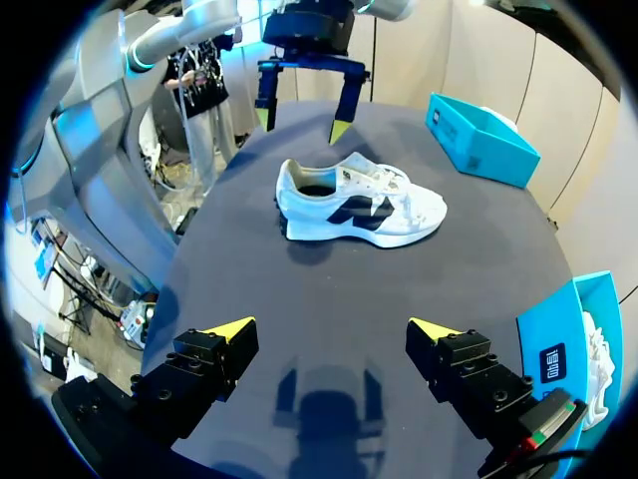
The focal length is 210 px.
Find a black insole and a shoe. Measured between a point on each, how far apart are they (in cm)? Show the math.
Black insole: at (313, 190), depth ≈ 34.2 cm
Shoe: at (366, 200), depth ≈ 29.0 cm
Gap across the image ≈ 8.5 cm
Depth gap = 34.2 − 29.0 = 5.2 cm
Total distance = √(gap across the image² + depth gap²) = √(8.5² + 5.2²) = 10.0 cm
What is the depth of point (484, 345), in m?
0.062
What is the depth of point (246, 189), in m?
0.434
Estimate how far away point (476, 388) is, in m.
0.044
